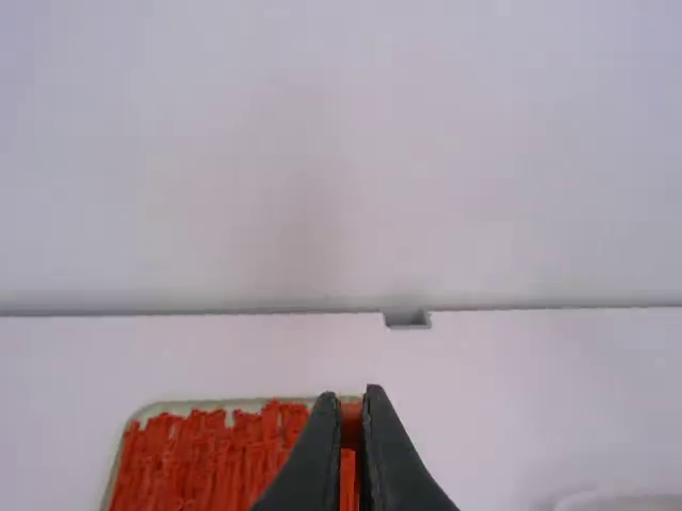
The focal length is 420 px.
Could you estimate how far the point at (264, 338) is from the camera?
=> Around 53.1 centimeters.
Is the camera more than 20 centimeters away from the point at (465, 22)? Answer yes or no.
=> Yes.
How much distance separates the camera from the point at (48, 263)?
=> Around 49.0 centimeters.
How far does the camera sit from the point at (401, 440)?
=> Around 6.9 centimeters.
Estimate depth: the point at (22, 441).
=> Around 39.9 centimeters.
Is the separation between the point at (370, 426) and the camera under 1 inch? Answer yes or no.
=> No.
